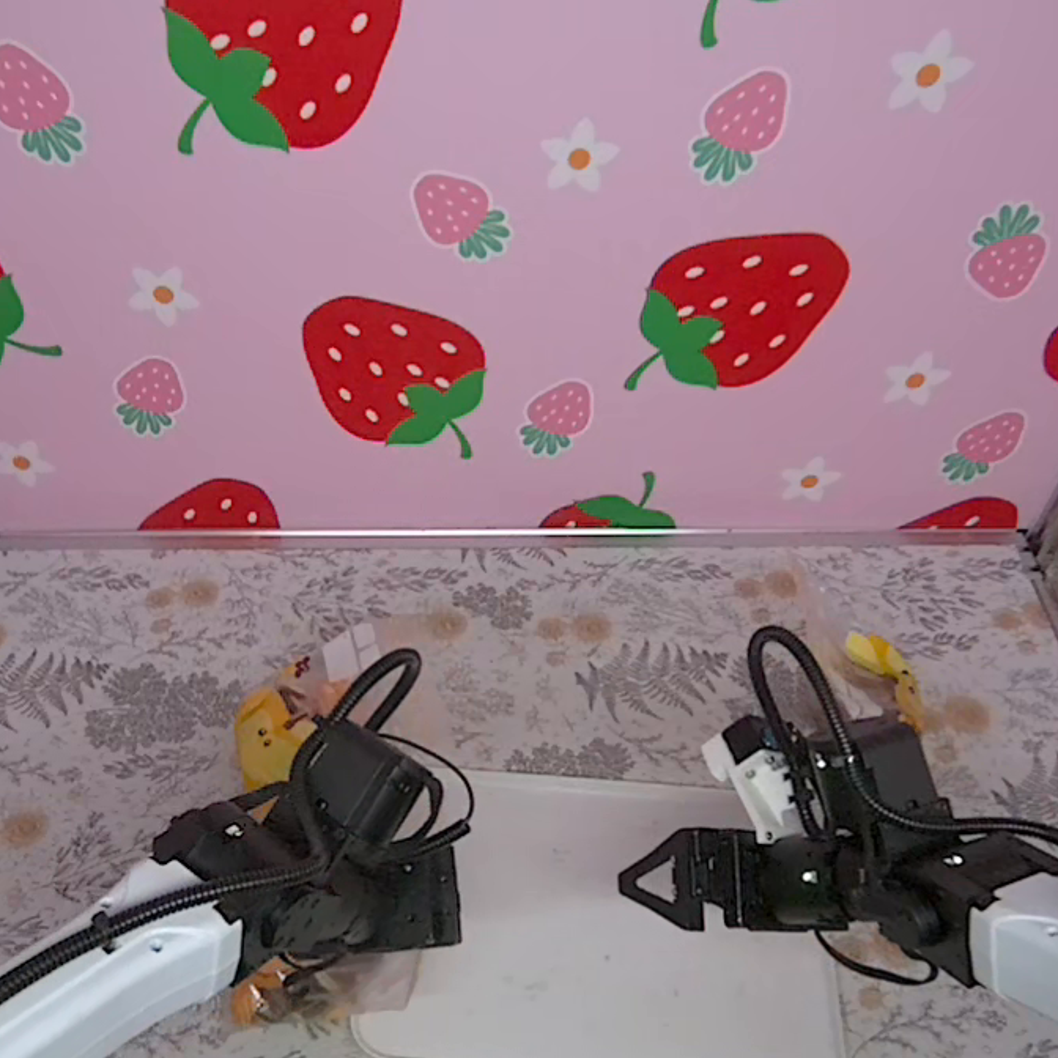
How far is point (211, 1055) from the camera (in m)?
0.890
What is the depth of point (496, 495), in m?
1.238
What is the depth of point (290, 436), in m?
1.180
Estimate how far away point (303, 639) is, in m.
1.158
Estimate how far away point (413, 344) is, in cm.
109.3
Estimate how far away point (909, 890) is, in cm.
65.0
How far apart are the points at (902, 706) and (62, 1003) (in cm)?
79.0
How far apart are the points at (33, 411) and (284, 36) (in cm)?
45.5
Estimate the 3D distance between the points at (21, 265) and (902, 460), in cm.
88.9
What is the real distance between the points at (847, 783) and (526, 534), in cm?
63.8
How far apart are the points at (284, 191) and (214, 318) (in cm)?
15.0
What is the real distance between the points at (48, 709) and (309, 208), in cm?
52.2
